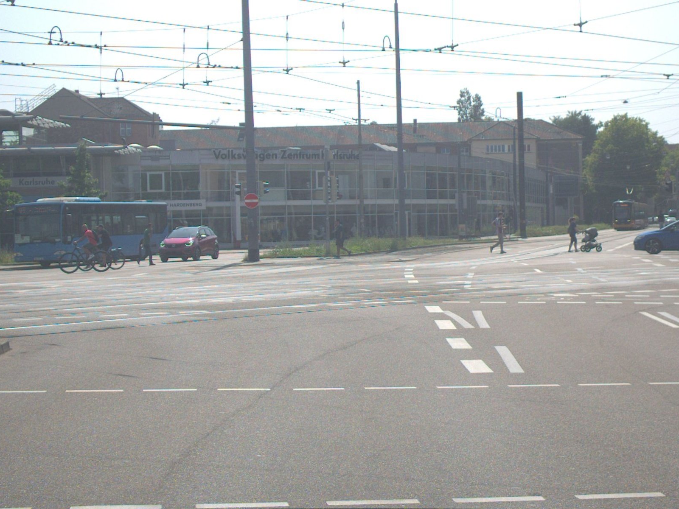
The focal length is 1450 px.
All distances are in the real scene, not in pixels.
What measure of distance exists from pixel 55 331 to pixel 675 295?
12927 mm

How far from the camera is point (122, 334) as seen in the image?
2025cm

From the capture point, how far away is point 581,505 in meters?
8.07

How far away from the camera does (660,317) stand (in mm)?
23136

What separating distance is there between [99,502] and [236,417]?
12.1ft

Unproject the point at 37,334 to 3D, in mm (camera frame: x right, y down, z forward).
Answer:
(-4274, 1124, 20630)

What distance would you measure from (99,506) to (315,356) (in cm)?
943

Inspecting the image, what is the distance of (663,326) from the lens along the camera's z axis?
21.6 m

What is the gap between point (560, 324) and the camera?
2187 cm

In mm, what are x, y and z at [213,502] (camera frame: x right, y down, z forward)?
(-698, 1371, 8079)

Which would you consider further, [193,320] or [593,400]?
[193,320]

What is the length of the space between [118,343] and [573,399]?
7680 millimetres

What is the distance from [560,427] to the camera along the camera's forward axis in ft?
37.0

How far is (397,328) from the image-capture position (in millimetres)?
21284

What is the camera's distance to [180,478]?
8968 mm

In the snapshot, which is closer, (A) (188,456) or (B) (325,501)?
(B) (325,501)

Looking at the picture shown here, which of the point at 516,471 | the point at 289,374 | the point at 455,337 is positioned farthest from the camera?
the point at 455,337

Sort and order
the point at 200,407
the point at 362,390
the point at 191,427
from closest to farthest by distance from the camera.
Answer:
the point at 191,427, the point at 200,407, the point at 362,390

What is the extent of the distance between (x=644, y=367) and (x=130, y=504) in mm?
9243

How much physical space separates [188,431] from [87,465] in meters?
1.57

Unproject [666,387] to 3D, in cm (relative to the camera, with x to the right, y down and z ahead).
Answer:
(315, 127, 1399)

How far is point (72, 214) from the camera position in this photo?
208ft

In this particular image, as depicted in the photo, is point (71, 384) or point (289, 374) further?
point (289, 374)
